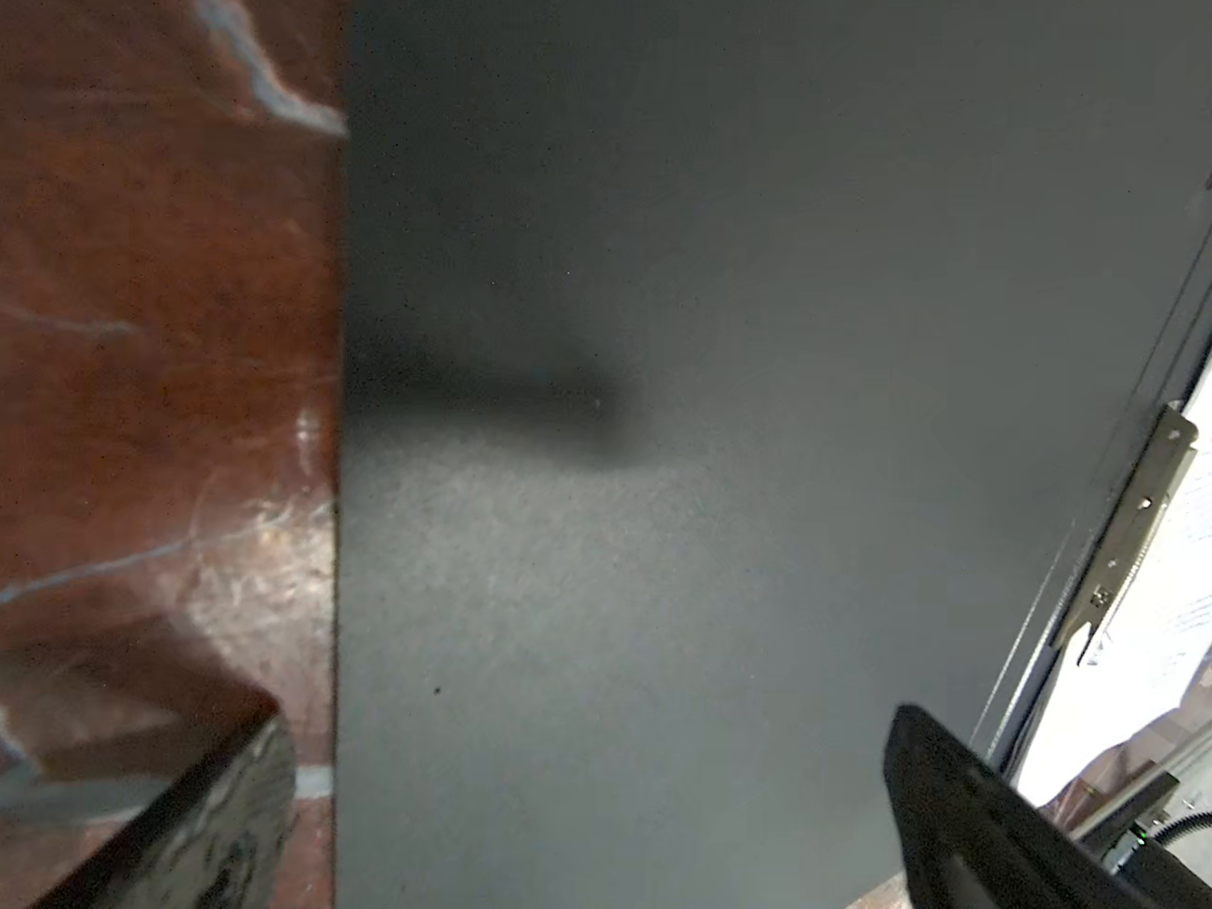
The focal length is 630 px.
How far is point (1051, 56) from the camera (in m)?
0.122
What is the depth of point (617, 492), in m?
0.109
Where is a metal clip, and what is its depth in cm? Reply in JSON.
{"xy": [1169, 452], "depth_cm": 22.0}
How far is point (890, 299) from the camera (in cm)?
12.4
